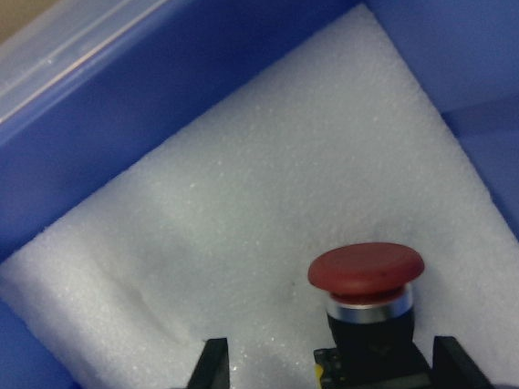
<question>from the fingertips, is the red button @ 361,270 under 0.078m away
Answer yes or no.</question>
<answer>yes</answer>
